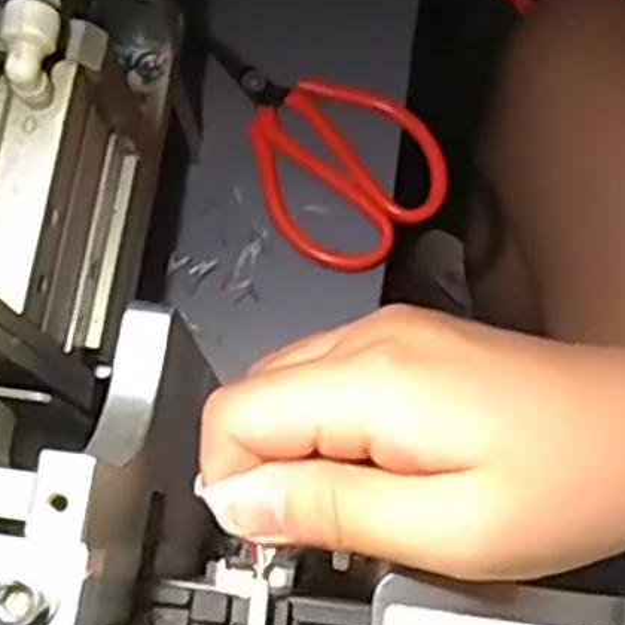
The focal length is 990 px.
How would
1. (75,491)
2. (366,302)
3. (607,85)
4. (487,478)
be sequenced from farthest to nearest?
1. (607,85)
2. (366,302)
3. (487,478)
4. (75,491)

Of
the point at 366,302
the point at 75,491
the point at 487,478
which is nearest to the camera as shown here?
the point at 75,491

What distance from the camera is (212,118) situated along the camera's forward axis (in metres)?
0.42

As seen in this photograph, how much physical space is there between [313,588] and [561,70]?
39.0 cm

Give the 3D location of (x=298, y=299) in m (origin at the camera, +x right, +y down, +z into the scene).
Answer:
(-0.006, -0.005, 0.410)

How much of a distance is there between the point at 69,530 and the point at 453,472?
8.2cm

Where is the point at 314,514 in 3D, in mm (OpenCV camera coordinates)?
(1, 47, 230)

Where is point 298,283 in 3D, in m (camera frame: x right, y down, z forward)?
(-0.006, -0.012, 0.410)

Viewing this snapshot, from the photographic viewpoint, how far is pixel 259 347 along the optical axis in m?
0.41

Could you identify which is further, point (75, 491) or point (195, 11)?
point (195, 11)

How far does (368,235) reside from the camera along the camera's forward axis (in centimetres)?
41.0

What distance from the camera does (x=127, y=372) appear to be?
0.24m

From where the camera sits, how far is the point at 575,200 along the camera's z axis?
0.56 metres

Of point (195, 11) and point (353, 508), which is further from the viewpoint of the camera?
point (195, 11)

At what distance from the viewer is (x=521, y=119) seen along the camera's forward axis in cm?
57.2

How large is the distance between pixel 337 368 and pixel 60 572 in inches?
2.98

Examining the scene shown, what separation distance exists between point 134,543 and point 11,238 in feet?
0.27

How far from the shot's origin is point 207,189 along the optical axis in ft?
1.38

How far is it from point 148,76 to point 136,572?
18.2 cm

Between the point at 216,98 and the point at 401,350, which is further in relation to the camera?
the point at 216,98

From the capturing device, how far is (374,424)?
22.1 cm

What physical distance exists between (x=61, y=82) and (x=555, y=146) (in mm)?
366

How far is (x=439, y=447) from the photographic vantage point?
0.713ft
